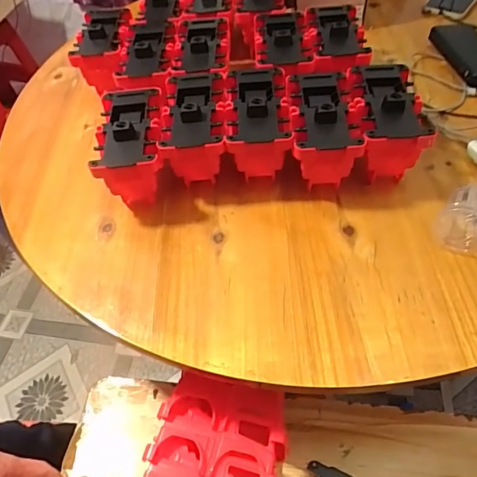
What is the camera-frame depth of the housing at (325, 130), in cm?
56.5
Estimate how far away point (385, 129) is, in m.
0.527
